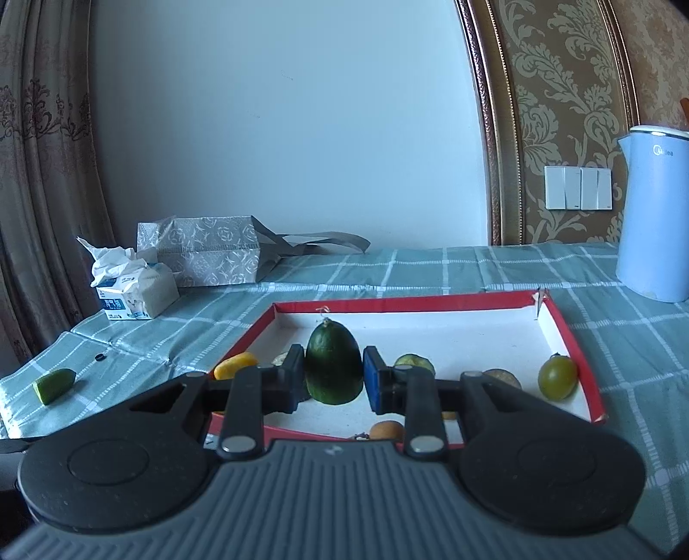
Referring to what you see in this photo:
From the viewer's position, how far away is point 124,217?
3.321 ft

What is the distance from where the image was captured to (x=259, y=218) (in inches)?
33.38

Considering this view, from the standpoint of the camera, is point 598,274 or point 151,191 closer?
point 598,274

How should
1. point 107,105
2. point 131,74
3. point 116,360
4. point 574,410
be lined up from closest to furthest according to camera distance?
point 574,410 → point 116,360 → point 131,74 → point 107,105

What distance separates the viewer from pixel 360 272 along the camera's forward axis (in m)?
0.530

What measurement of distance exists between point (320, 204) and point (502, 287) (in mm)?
505

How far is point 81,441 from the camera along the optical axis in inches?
1.77

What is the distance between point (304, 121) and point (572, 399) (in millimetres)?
752

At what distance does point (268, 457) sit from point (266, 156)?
2.684 feet

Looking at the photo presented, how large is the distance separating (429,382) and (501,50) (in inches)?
26.40

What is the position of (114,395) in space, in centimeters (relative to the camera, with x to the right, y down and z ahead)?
(-25.3, 14.1, 29.0)

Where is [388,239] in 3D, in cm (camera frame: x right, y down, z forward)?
(13.4, -8.2, 75.8)

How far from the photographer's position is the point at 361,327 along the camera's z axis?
357 mm

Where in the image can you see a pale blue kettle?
(655, 216)

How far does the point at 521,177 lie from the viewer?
0.539 m

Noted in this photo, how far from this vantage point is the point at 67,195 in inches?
29.97

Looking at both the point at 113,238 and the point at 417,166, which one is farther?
the point at 113,238

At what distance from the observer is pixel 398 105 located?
633 mm
